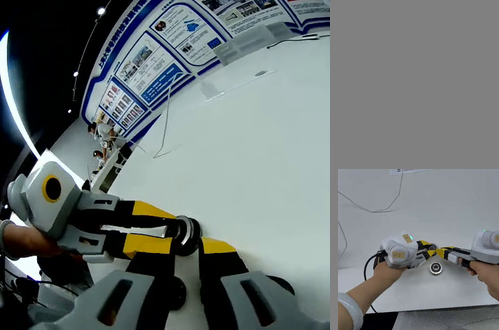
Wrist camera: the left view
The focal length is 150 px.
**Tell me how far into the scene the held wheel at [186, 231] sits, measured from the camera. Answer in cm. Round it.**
Depth: 13 cm.

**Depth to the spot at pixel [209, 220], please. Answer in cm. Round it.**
It's roughly 14 cm from the lens.

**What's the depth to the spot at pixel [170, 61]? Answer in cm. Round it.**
181 cm from the camera.

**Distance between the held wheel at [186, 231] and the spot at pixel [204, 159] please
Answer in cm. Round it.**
Roughly 13 cm.

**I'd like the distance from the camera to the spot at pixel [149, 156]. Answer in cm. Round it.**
Looks like 47 cm.

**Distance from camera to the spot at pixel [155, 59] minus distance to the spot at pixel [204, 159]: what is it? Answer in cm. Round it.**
Estimated 162 cm.

